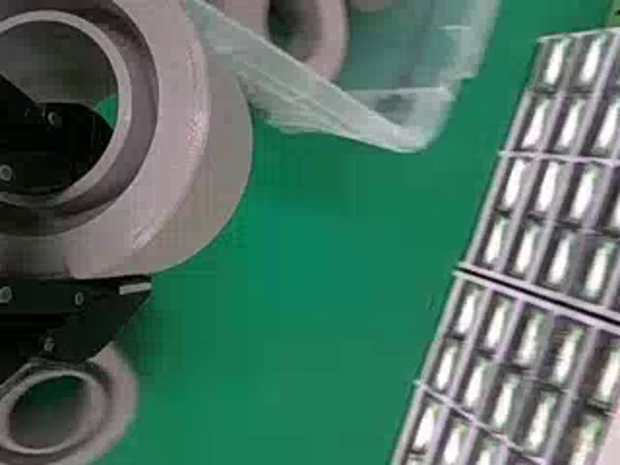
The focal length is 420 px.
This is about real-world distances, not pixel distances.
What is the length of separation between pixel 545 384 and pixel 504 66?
15.24 inches

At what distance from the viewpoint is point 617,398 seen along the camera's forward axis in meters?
0.396

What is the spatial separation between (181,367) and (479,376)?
0.357 meters

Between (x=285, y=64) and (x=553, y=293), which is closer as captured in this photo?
(x=285, y=64)

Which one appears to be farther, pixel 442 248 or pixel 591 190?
pixel 442 248

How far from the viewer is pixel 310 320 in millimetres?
436

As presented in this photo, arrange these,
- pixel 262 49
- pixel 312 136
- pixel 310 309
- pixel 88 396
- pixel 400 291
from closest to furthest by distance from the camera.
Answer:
pixel 262 49, pixel 88 396, pixel 312 136, pixel 310 309, pixel 400 291

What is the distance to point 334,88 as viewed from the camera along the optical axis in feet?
0.716

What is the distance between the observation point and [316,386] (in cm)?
46.3

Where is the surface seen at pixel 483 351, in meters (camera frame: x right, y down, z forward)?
(0.215, 0.148, 0.511)

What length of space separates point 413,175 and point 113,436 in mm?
377

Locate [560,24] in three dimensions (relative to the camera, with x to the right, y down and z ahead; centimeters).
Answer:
(35.3, -29.3, 57.6)

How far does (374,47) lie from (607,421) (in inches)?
16.36

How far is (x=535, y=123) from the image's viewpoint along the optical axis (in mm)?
531

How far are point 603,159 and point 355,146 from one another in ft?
0.954

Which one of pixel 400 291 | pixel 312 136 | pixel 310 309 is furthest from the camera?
pixel 400 291

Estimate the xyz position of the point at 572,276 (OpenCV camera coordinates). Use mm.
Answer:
(292, 48, 455)

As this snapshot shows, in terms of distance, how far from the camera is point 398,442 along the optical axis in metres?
0.572

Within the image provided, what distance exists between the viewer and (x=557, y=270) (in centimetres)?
47.0

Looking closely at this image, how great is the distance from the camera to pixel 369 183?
0.439 m

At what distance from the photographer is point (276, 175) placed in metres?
0.372

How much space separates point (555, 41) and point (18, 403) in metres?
0.683

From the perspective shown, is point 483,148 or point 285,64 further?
point 483,148
